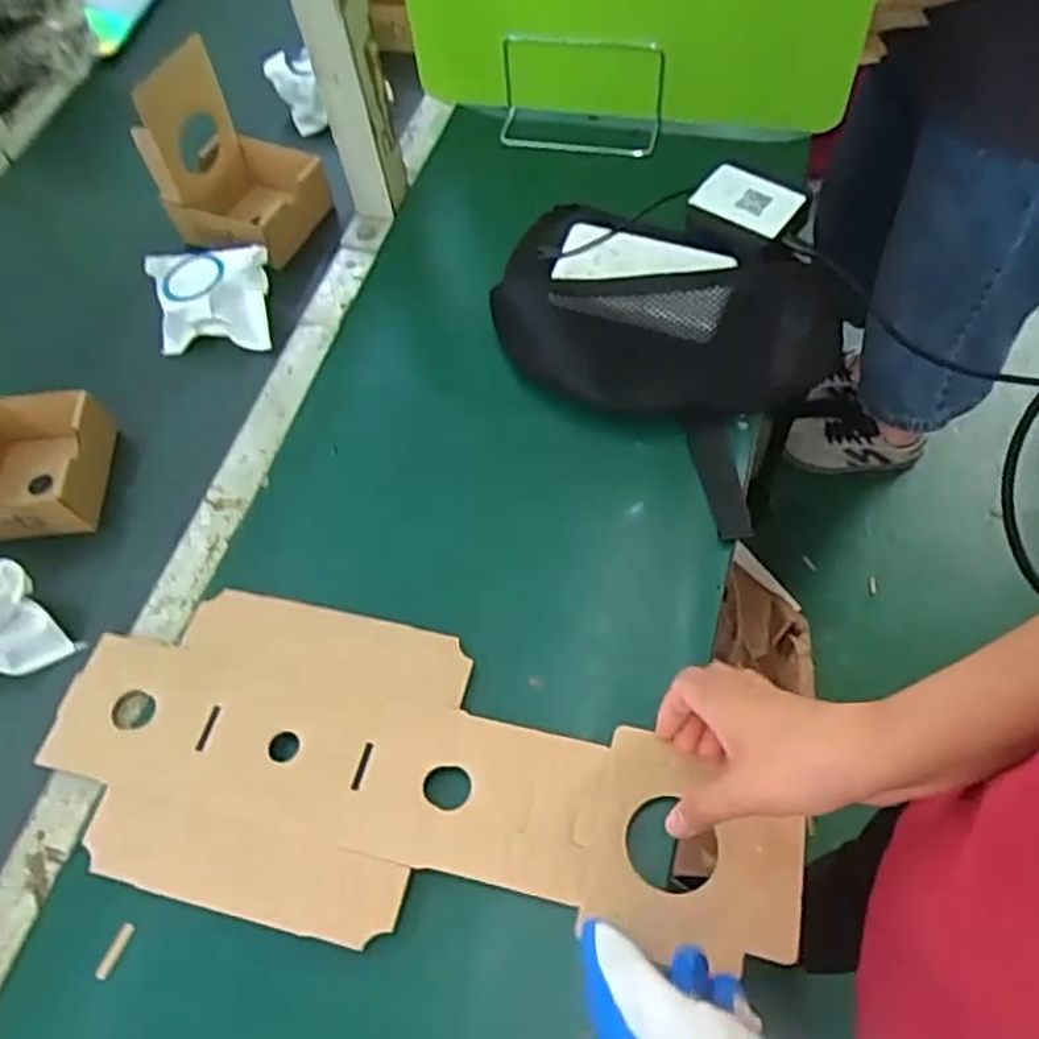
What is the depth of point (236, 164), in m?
0.695
